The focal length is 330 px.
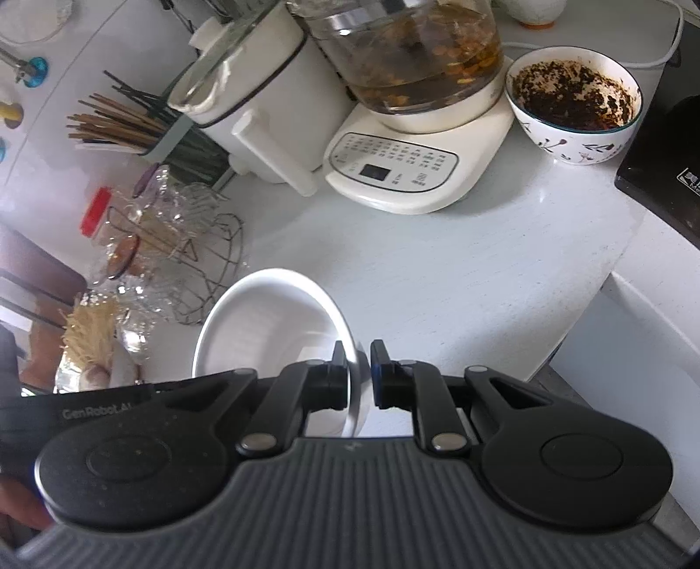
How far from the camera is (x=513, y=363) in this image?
0.196m

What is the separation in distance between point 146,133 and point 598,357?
2.028 feet

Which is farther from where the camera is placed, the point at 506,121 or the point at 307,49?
the point at 307,49

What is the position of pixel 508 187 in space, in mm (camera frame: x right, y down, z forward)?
(129, -71, 246)

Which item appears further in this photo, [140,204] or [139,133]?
[139,133]

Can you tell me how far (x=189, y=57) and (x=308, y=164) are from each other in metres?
0.329

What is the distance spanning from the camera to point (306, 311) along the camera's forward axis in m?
0.163

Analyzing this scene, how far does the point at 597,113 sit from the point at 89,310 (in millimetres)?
683

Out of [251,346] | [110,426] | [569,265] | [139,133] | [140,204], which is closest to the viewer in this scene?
[110,426]

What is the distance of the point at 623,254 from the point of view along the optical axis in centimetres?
17.9

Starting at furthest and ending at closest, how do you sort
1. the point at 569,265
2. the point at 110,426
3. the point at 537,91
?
the point at 537,91 → the point at 569,265 → the point at 110,426

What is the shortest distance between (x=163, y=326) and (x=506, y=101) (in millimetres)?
516

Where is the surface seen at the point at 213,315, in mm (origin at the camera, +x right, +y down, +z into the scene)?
(-77, 24, 162)

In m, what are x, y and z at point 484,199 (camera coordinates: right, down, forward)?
(0.109, -0.061, 0.253)

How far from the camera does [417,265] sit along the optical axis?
0.262m

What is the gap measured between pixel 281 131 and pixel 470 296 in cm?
23.4

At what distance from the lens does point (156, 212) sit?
319 millimetres

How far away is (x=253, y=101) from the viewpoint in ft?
0.886

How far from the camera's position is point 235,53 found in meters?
0.224

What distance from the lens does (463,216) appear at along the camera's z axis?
0.847 feet

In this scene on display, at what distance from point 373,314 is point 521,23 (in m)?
0.439

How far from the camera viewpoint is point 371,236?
29.7cm

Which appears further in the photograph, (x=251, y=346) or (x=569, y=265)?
(x=569, y=265)
